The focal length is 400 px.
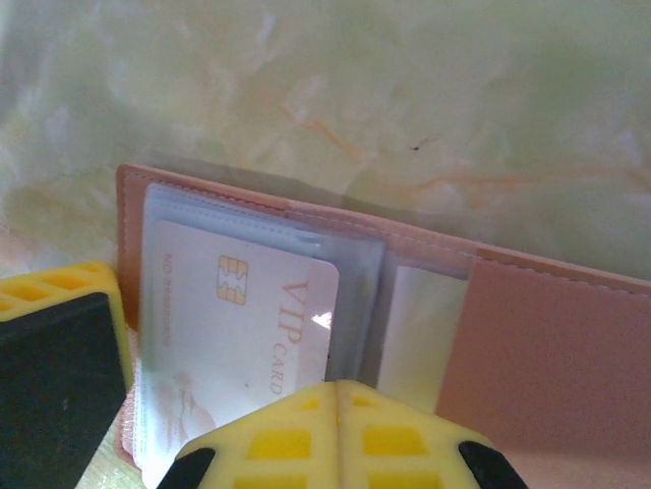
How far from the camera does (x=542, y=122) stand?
0.076m

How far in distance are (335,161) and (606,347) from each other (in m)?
0.069

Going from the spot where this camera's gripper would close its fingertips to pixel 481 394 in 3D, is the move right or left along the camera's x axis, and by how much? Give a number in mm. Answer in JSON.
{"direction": "right", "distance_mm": 33}

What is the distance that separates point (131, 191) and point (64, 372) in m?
0.056

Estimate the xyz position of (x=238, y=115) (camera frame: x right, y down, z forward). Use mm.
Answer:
(-23, -34, 103)

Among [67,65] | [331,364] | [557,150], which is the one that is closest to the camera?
[557,150]

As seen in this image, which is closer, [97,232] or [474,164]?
[474,164]

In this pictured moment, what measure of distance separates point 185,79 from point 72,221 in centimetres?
6.8

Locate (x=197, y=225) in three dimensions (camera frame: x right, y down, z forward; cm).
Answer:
(-3.4, -0.5, 10.4)

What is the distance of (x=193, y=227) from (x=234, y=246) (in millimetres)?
13

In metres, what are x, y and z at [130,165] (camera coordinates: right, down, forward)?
(-0.061, -0.024, 0.121)

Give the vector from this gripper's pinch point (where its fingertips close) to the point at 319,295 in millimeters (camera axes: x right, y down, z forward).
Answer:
(-4, -24, 2)

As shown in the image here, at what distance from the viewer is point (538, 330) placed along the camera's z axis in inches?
3.21

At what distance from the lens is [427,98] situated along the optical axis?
0.274 feet

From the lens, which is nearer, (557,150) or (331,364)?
(557,150)

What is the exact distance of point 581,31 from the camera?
71mm

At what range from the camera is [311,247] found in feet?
0.308

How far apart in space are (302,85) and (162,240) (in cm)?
5.7

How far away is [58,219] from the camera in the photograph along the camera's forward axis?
0.140m

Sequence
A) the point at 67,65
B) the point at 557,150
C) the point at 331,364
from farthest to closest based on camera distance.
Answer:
the point at 67,65
the point at 331,364
the point at 557,150

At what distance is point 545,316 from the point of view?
8.1 centimetres

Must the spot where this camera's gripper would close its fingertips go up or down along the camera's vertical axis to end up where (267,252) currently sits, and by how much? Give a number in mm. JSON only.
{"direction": "up", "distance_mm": 35}

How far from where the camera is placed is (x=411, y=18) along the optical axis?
82mm

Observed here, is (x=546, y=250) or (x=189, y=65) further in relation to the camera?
(x=189, y=65)

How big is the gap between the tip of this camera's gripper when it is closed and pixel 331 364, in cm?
0.9

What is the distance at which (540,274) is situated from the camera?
0.262 feet
